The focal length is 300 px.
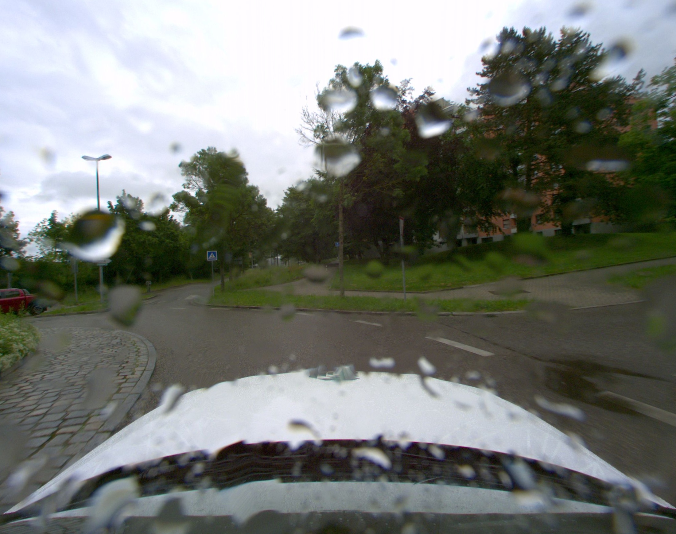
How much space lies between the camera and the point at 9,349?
4.65 meters

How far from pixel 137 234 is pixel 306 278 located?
81.3 feet

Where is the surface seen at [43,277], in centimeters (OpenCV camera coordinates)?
(-3044, 102, 2979)

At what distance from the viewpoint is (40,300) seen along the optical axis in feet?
62.2

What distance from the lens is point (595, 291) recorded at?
10.5 meters

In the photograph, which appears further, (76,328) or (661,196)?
(661,196)

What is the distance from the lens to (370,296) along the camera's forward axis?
481 inches

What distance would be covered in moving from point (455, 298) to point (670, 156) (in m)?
11.5

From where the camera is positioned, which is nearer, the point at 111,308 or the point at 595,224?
the point at 111,308

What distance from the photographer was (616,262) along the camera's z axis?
1612cm

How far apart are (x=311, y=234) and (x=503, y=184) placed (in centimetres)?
3024

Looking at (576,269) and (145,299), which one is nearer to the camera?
(576,269)

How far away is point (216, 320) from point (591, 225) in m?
54.8

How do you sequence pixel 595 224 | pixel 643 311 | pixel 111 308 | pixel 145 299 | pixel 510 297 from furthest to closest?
pixel 595 224, pixel 145 299, pixel 111 308, pixel 510 297, pixel 643 311

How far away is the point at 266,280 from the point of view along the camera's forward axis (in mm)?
26446

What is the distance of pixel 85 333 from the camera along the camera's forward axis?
8.57 m

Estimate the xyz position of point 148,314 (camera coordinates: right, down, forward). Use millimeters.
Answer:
(-9063, 2205, 13963)

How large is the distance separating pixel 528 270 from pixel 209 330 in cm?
1504

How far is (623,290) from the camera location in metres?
10.3

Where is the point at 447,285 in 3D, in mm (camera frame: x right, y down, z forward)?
(4966, 811, 13853)

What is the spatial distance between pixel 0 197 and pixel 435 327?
2707 centimetres

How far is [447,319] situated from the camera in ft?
26.2

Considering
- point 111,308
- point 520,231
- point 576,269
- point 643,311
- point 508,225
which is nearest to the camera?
point 643,311
